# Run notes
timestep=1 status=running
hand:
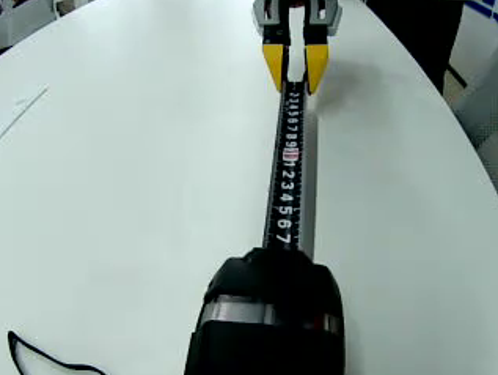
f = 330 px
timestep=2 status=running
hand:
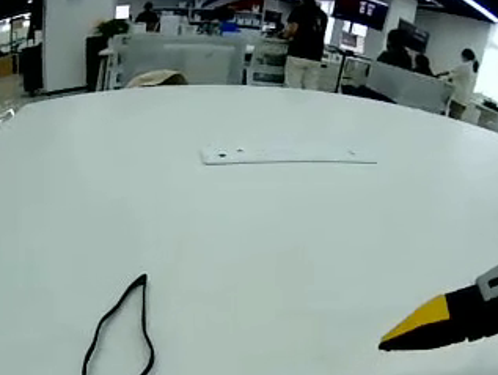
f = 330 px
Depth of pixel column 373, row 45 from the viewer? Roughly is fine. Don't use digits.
Three thousand six hundred forty-five millimetres.
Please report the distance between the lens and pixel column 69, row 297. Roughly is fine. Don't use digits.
Two hundred twenty-four millimetres.
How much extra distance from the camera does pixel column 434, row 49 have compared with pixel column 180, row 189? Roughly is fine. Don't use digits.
Five thousand two hundred seventy-nine millimetres.
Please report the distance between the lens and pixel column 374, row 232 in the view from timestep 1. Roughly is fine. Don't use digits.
Two hundred eight millimetres.
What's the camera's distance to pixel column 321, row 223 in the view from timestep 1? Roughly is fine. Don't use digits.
Two hundred fifteen millimetres.
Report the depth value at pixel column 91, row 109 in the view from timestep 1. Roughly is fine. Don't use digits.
Three hundred sixty-three millimetres.
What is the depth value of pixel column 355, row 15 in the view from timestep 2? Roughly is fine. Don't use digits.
Three thousand two hundred thirty-five millimetres.
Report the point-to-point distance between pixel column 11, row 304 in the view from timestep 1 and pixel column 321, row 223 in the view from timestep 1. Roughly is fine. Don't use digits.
Two hundred twenty-three millimetres.
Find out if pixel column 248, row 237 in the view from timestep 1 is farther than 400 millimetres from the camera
No.
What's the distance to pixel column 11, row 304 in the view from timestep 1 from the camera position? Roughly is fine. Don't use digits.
One hundred seventy-eight millimetres.
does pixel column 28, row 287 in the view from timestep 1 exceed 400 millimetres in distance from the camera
No.
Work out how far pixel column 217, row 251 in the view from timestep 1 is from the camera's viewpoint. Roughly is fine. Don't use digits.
Two hundred one millimetres.
